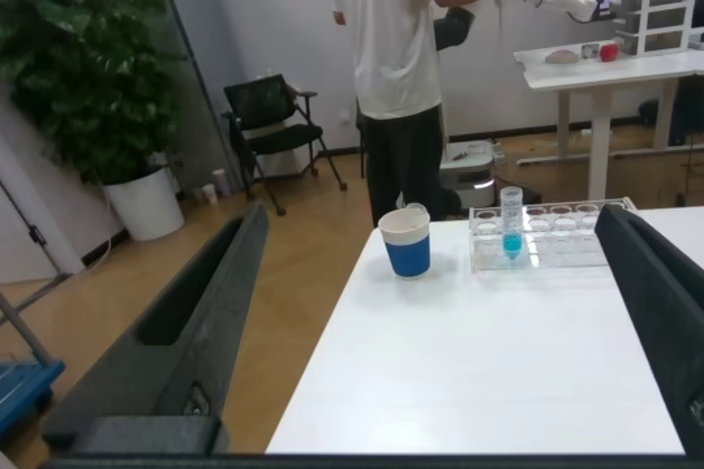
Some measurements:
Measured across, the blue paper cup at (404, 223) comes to 6.4cm.
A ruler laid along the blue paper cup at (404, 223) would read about 10.5cm.
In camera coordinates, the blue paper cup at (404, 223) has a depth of 65.1cm.
